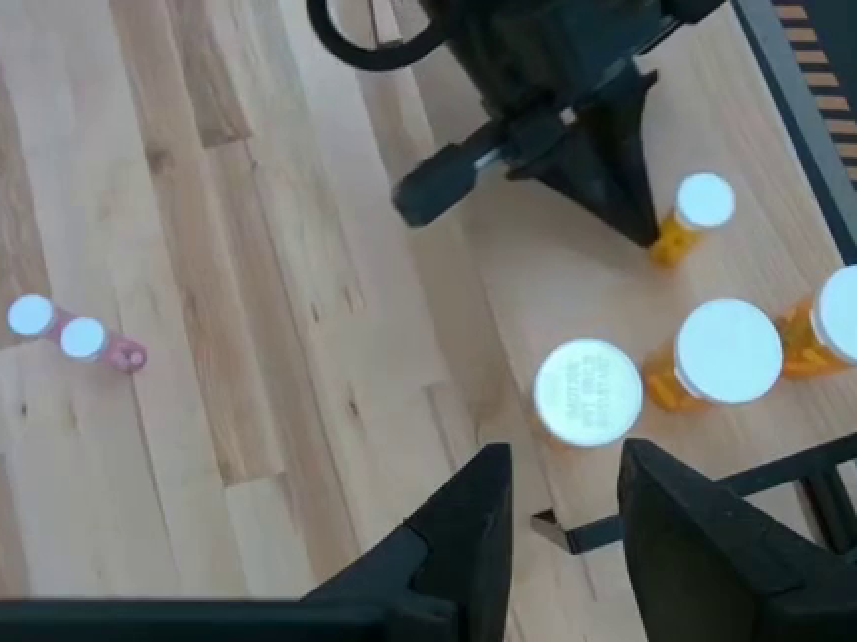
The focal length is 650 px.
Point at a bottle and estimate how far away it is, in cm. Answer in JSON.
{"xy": [848, 327], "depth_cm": 27.9}
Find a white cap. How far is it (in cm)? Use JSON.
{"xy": [588, 387], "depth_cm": 26.7}
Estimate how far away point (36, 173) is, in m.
0.49
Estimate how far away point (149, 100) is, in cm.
50.9
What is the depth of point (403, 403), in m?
0.47
